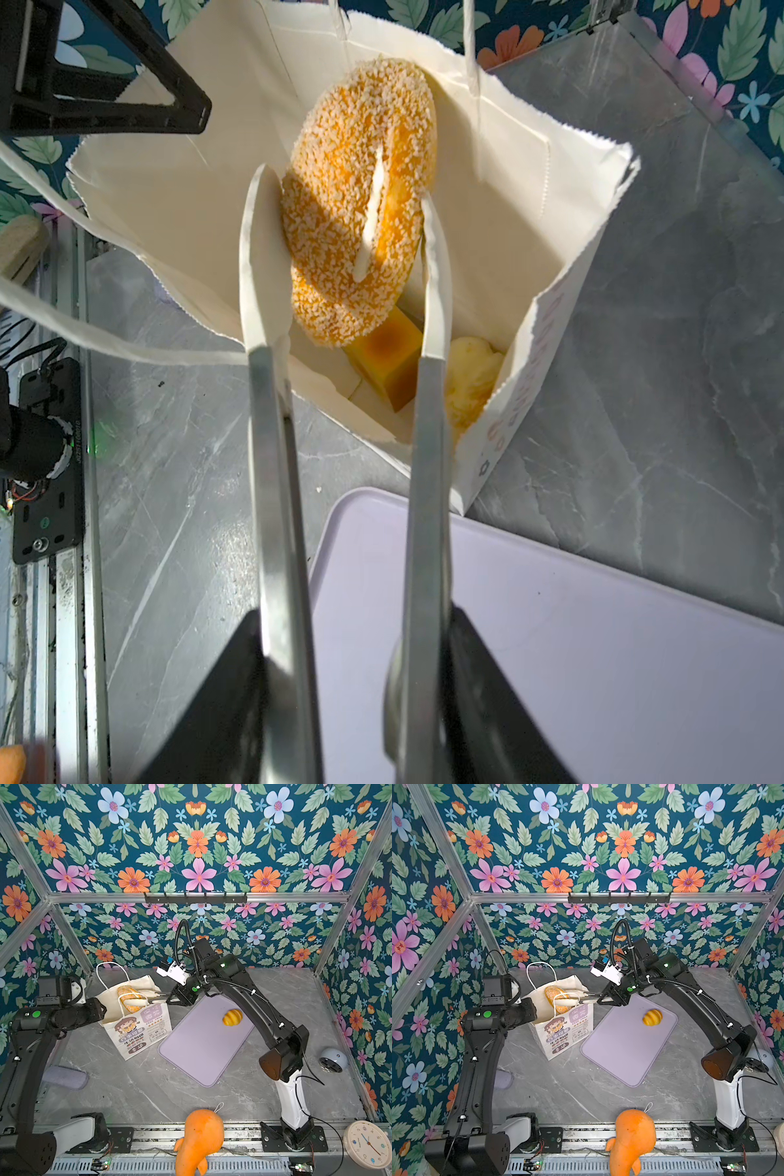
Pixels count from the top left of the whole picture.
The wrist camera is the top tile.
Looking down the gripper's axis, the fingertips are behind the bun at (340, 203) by 10.4 cm.
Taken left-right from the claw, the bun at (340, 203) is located 0.2 cm to the left.
